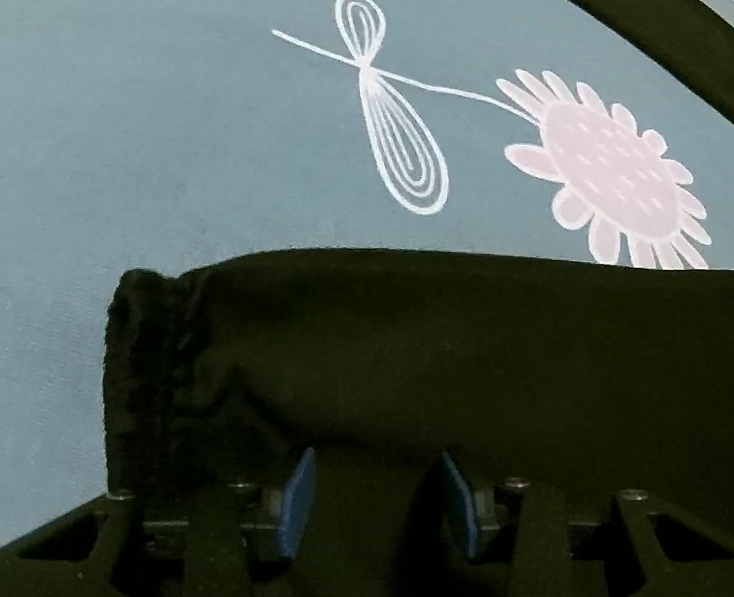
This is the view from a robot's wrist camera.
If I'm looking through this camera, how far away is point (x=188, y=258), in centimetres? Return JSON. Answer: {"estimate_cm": 17.0}
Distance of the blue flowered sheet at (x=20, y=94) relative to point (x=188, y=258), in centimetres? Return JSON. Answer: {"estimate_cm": 11.1}
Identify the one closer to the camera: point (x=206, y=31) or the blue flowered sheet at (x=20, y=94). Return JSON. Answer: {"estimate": "blue flowered sheet at (x=20, y=94)"}
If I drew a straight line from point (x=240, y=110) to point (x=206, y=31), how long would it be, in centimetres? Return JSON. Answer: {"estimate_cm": 5.4}
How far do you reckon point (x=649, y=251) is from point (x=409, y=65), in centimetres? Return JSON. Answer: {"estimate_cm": 14.7}
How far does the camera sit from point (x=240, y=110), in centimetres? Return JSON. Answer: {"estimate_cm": 20.2}
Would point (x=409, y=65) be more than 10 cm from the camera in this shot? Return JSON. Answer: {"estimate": true}
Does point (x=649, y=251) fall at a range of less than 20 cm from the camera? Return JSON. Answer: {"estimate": false}
